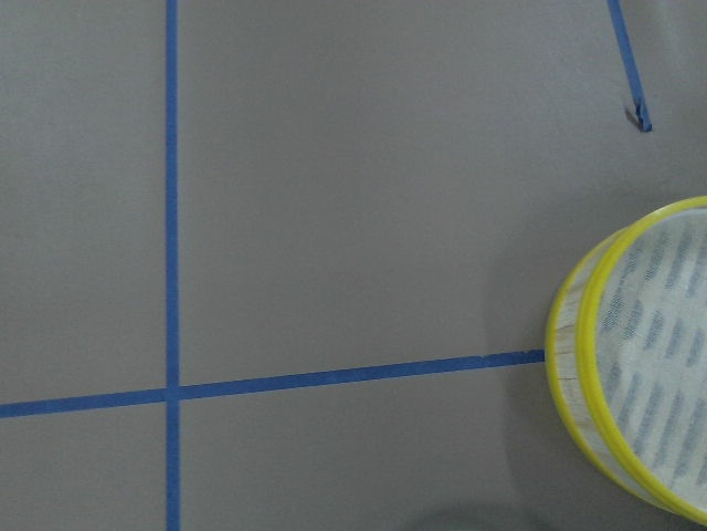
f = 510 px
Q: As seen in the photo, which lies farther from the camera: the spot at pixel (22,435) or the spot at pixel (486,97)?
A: The spot at pixel (486,97)
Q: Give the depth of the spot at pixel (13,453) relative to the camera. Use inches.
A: Approx. 14.7 in
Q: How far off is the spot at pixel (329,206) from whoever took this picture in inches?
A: Approx. 16.4 in
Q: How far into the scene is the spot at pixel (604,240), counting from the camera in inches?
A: Approx. 16.1 in
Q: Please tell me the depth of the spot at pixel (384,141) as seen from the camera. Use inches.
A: Approx. 16.9 in
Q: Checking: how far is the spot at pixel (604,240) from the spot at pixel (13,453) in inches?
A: Approx. 18.7 in
